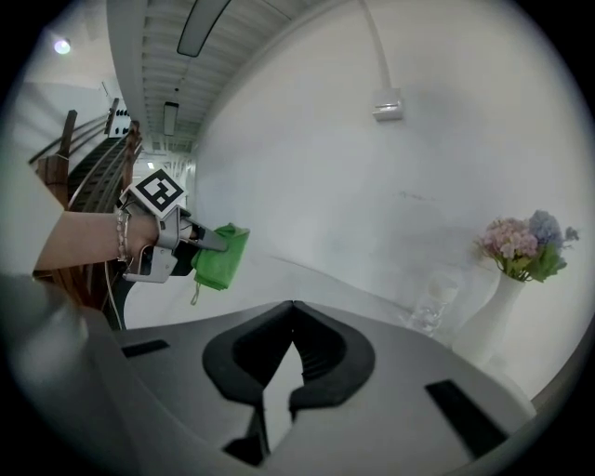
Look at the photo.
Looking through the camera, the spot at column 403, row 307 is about 0.327 m away.
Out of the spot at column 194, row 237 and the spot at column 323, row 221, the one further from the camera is the spot at column 323, row 221.
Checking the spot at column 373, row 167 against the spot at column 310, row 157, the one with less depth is the spot at column 373, row 167.
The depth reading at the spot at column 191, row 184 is 2.489 m.
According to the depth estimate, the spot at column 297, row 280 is 0.468 m from the camera.
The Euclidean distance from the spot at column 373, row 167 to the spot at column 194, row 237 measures 0.472 m.
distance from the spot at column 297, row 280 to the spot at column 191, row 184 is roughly 3.193 m
